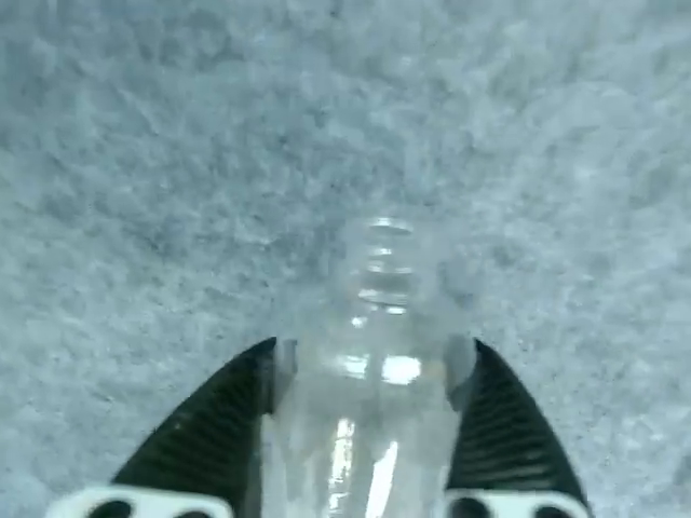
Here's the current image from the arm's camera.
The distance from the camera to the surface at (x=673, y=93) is 0.091 m.
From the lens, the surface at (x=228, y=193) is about 0.107 m away.
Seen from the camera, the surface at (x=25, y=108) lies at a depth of 0.102 m.
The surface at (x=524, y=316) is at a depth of 0.117 m.
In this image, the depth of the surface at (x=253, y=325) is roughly 0.124 m.
